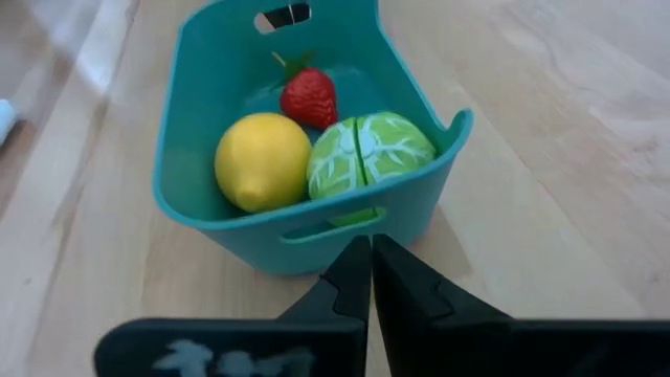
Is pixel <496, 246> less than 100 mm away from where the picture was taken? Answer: nope
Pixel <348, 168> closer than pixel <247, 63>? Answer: yep
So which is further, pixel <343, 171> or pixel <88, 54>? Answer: pixel <88, 54>
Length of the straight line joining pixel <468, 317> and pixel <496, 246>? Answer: approx. 95 mm
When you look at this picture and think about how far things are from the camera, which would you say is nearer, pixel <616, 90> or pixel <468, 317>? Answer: pixel <468, 317>
